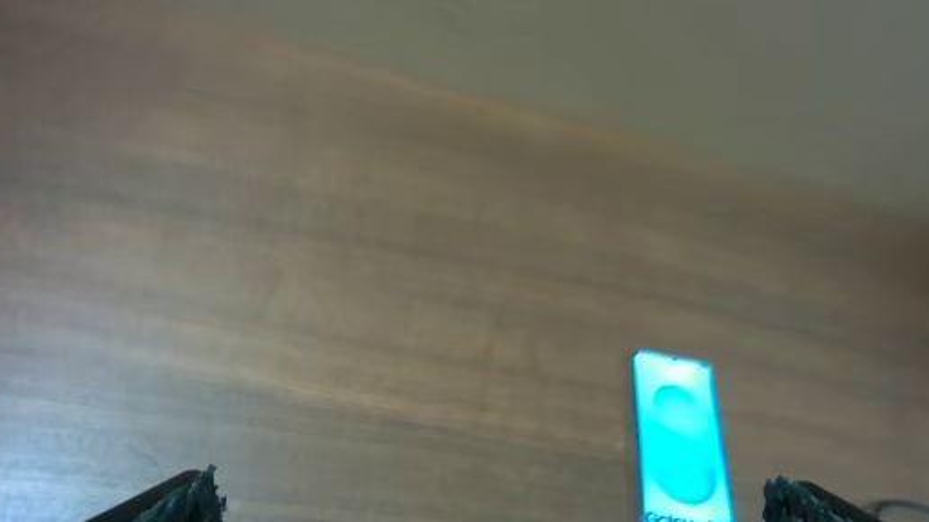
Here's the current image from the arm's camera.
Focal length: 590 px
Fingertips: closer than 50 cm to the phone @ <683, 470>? yes
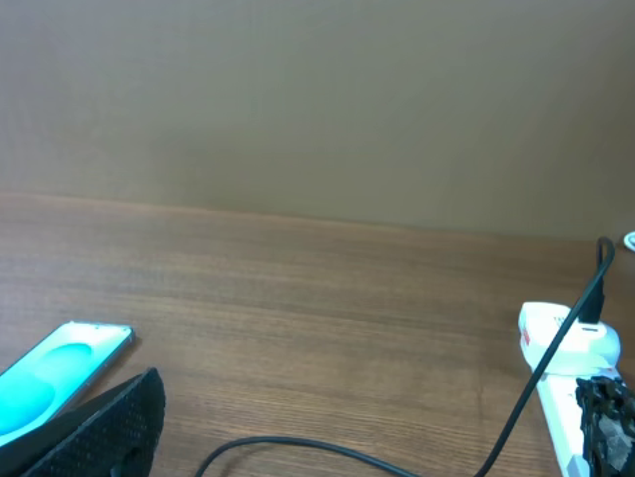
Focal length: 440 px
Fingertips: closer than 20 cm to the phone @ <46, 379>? no
